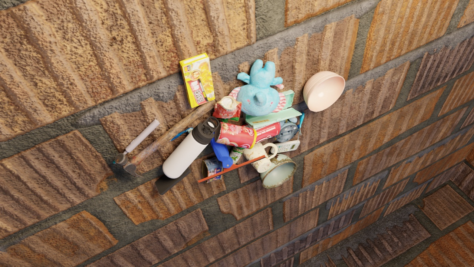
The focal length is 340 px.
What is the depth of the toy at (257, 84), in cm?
100.4
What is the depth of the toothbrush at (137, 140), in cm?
98.6
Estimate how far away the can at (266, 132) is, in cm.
117.1
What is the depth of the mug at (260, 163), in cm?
127.1
